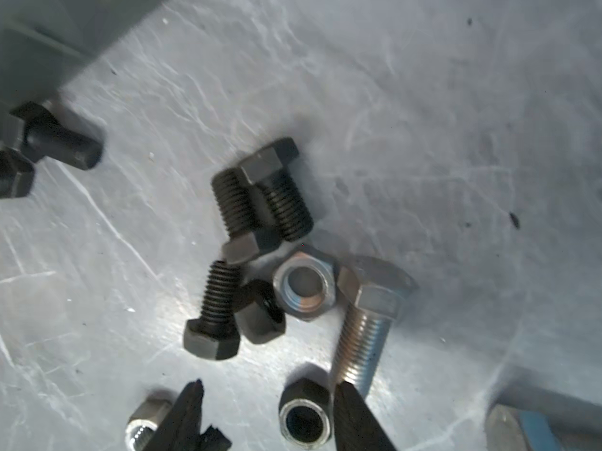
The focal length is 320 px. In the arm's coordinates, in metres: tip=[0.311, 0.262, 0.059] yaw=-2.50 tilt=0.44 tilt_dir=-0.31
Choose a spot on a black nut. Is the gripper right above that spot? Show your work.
Black nut: pixel (258, 312)
Spot straight below the gripper: (292, 330)
Error right in the image ~ -0.009 m
Error up in the image ~ 0.014 m
Image right, in the arm's axes = (cos(yaw), sin(yaw)) = (cos(-2.50), sin(-2.50)) = (-0.801, -0.598)
Image up, in the arm's axes = (-sin(yaw), cos(yaw)) = (0.598, -0.801)
Move = error right * image right + error up * image up = -0.009 * (-0.801, -0.598) + 0.014 * (0.598, -0.801) = (0.016, -0.006) m
New position = tip + move = (0.311, 0.262) + (0.016, -0.006) = (0.327, 0.256) m
Distance to move = sqrt(0.016**2 + (-0.006)**2) = 0.017 m
Lined up (within 0.02 m)? 0.017 < 0.02, so yes
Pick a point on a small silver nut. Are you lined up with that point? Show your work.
Small silver nut: pixel (306, 425)
Spot straight below the gripper: (292, 330)
Error right in the image ~ 0.007 m
Error up in the image ~ -0.034 m
Image right, in the arm's axes = (cos(yaw), sin(yaw)) = (cos(-2.50), sin(-2.50)) = (-0.801, -0.598)
Image up, in the arm's axes = (-sin(yaw), cos(yaw)) = (0.598, -0.801)
Move = error right * image right + error up * image up = 0.007 * (-0.801, -0.598) + (-0.034) * (0.598, -0.801) = (-0.026, 0.023) m
New position = tip + move = (0.311, 0.262) + (-0.026, 0.023) = (0.285, 0.285) m
Distance to move = sqrt((-0.026)**2 + 0.023**2) = 0.035 m
Lined up (within 0.02 m)? 0.035 >= 0.02, so no
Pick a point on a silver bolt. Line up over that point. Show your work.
Silver bolt: pixel (376, 286)
Spot straight below the gripper: (292, 330)
Error right in the image ~ 0.031 m
Error up in the image ~ 0.028 m
Image right, in the arm's axes = (cos(yaw), sin(yaw)) = (cos(-2.50), sin(-2.50)) = (-0.801, -0.598)
Image up, in the arm's axes = (-sin(yaw), cos(yaw)) = (0.598, -0.801)
Move = error right * image right + error up * image up = 0.031 * (-0.801, -0.598) + 0.028 * (0.598, -0.801) = (-0.008, -0.041) m
New position = tip + move = (0.311, 0.262) + (-0.008, -0.041) = (0.303, 0.221) m
Distance to move = sqrt((-0.008)**2 + (-0.041)**2) = 0.042 m
Lined up already (within 0.02 m)? 0.042 >= 0.02, so no
